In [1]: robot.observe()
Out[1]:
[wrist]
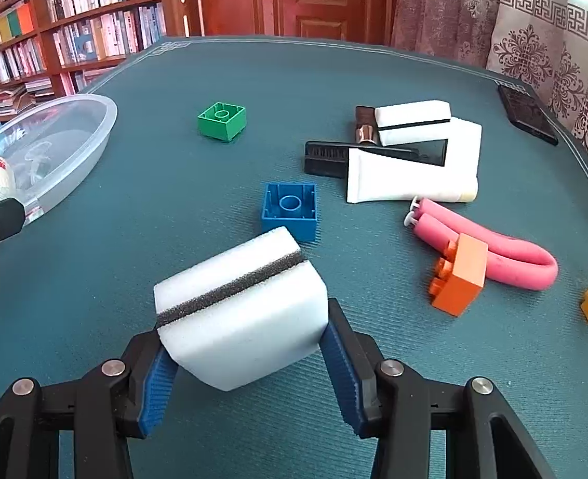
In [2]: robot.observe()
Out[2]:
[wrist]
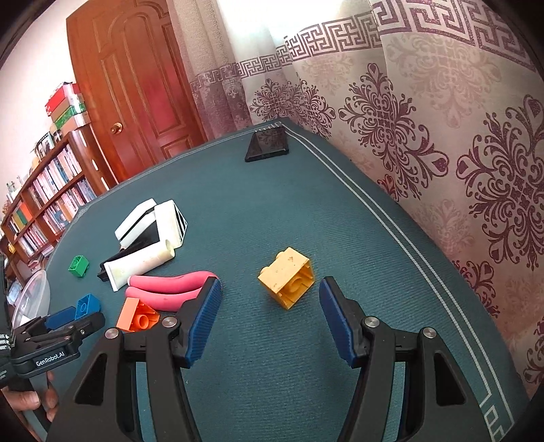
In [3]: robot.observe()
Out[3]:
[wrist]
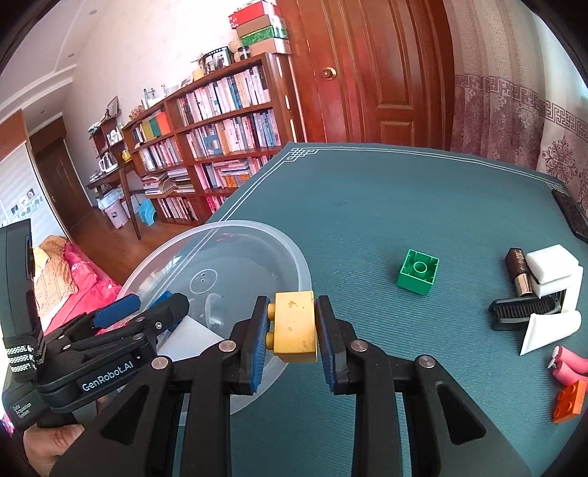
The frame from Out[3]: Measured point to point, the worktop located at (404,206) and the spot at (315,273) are 159 mm apart.
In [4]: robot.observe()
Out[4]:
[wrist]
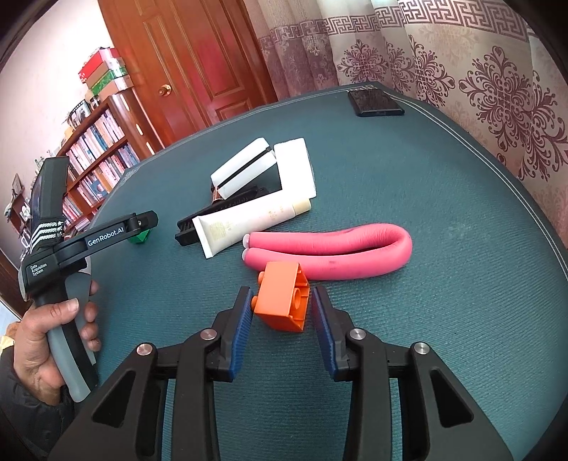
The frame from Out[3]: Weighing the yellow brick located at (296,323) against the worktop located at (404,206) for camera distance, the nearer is the yellow brick.
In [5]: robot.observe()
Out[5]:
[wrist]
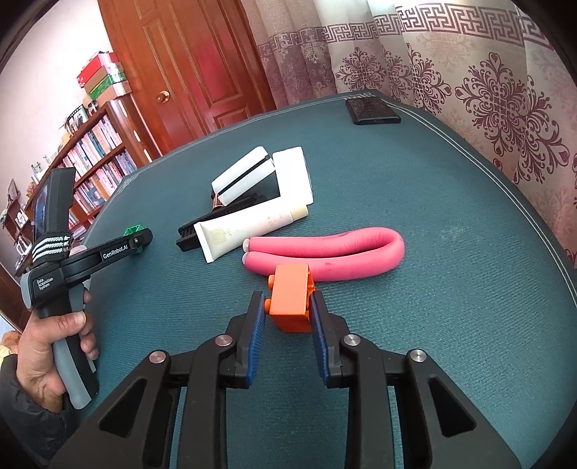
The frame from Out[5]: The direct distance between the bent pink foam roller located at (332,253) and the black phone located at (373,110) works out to 310 mm.
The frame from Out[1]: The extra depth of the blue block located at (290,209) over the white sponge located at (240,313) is 111 mm.
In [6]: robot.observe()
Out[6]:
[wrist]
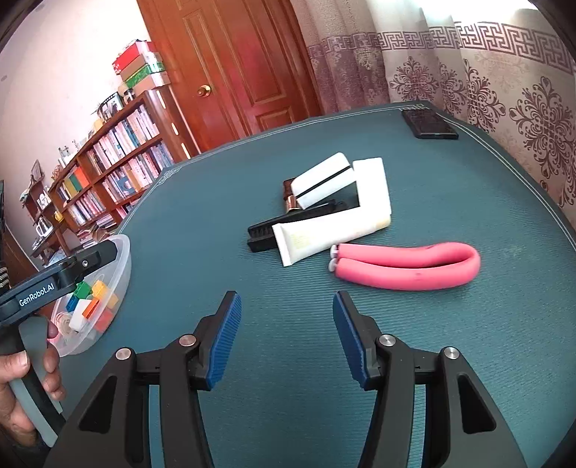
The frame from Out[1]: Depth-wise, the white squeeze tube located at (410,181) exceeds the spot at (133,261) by 30 mm.
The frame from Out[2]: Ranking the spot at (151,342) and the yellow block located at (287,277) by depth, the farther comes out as the yellow block located at (287,277).
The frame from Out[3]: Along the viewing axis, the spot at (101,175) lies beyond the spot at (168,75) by 543 mm.
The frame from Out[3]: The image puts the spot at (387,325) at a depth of 164 mm.
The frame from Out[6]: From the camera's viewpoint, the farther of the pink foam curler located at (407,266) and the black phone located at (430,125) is the black phone.
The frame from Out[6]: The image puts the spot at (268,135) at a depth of 502 mm.
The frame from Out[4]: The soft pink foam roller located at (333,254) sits 140 mm from the camera.
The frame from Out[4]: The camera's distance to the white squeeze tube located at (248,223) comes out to 175 mm.
